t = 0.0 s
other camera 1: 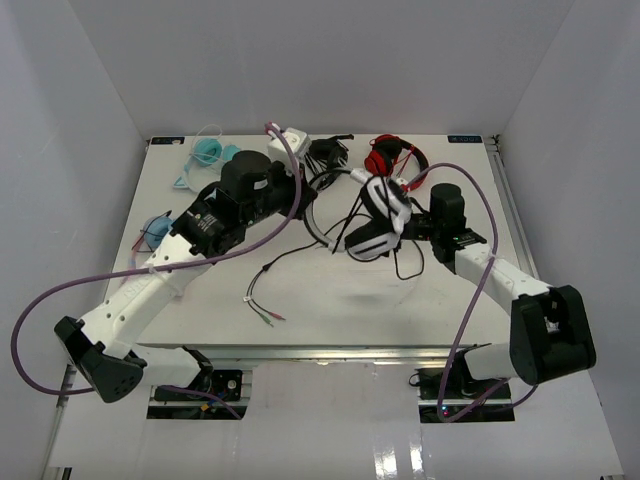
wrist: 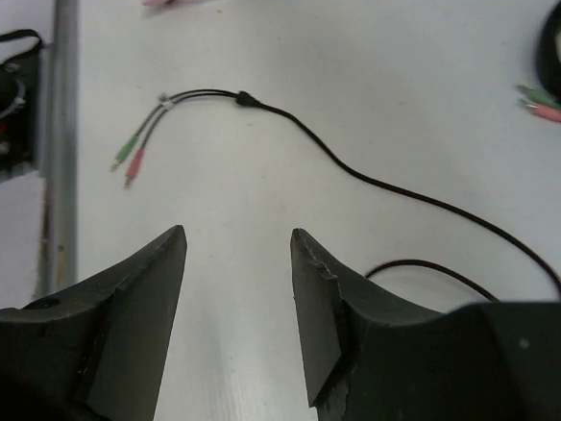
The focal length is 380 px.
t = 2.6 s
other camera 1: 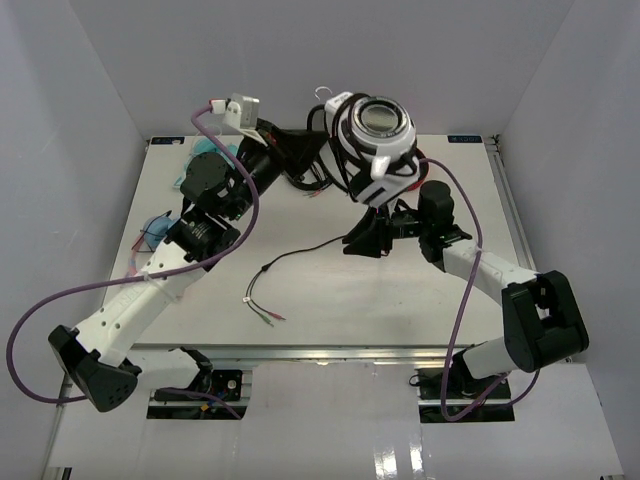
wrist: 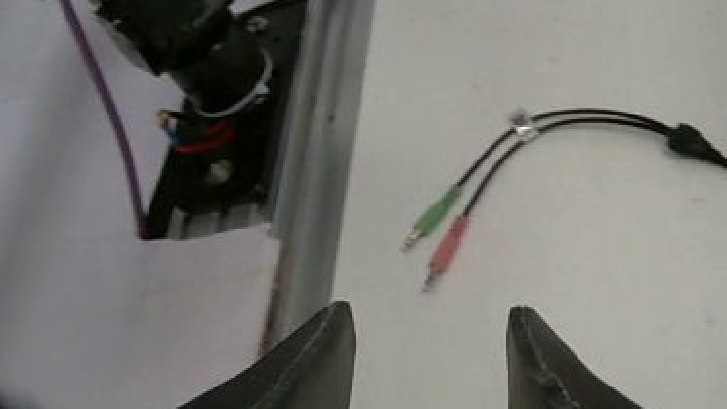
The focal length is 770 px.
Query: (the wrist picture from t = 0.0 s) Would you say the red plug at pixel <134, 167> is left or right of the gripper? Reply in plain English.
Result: Relative to the end effector, the red plug at pixel <134, 167> falls on the left.
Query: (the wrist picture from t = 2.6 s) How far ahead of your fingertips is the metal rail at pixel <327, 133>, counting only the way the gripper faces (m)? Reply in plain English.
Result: Depth-wise, along the approach, the metal rail at pixel <327, 133> lies in front of the fingers by 0.309 meters.
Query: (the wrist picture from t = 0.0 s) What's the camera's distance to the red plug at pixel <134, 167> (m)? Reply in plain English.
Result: Seen from the camera, the red plug at pixel <134, 167> lies at a depth of 0.402 meters.
